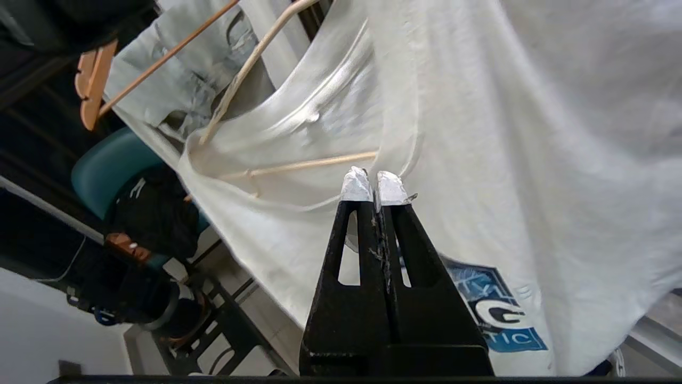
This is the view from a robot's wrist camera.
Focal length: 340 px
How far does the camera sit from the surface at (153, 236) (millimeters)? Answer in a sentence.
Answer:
The distance between the lens and the surface at (153, 236) is 858 mm.
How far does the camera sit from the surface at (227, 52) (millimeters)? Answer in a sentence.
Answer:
The distance between the lens and the surface at (227, 52) is 698 mm.
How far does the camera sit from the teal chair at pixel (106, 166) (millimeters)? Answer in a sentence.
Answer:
The distance between the lens and the teal chair at pixel (106, 166) is 923 mm.
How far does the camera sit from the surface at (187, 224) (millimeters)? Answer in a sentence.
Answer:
The distance between the lens and the surface at (187, 224) is 897 mm.
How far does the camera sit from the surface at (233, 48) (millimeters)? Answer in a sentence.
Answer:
The distance between the lens and the surface at (233, 48) is 700 mm.
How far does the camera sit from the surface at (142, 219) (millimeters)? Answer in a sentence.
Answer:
The distance between the lens and the surface at (142, 219) is 877 mm.
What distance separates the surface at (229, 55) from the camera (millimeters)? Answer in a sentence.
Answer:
Seen from the camera, the surface at (229, 55) lies at a depth of 697 mm.
